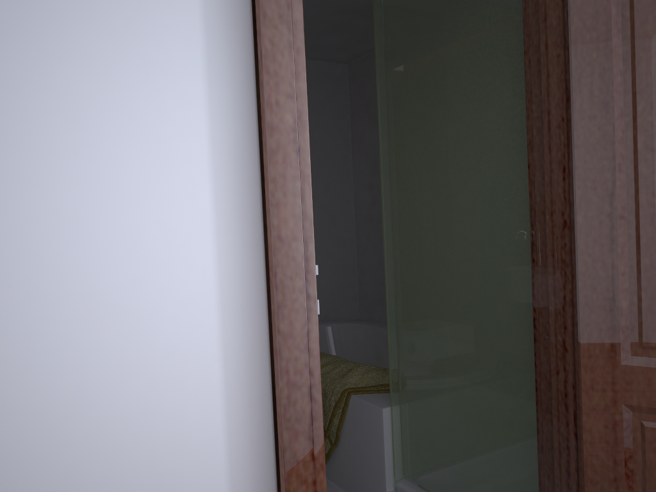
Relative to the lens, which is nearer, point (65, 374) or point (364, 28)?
point (65, 374)

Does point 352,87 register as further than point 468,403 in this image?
Yes

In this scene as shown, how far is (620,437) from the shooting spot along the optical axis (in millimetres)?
1269

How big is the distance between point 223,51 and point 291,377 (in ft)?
1.80

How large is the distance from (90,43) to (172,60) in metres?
0.12

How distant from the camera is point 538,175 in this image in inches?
56.5

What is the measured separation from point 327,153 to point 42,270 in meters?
3.37

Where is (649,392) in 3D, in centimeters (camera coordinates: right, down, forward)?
(70, 32, 123)

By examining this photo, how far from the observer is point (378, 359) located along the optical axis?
3.67 meters

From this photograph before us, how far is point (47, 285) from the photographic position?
803 millimetres

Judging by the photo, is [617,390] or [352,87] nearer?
[617,390]

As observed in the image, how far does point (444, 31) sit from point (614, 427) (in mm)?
1268

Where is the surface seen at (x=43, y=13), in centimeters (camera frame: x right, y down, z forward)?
(-40, -33, 80)

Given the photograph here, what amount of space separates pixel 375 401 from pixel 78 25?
1807 millimetres

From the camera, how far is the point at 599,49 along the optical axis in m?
1.25

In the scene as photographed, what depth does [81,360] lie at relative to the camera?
0.83m

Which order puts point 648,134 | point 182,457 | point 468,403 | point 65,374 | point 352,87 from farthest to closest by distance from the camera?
point 352,87, point 468,403, point 648,134, point 182,457, point 65,374

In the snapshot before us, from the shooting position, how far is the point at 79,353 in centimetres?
83

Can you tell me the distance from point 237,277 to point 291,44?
394 mm

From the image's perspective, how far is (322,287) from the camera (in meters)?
4.07

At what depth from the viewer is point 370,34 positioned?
139 inches

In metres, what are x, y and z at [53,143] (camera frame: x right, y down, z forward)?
(-0.39, -0.15, 0.81)

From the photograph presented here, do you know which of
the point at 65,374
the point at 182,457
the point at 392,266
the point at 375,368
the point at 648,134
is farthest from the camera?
the point at 375,368
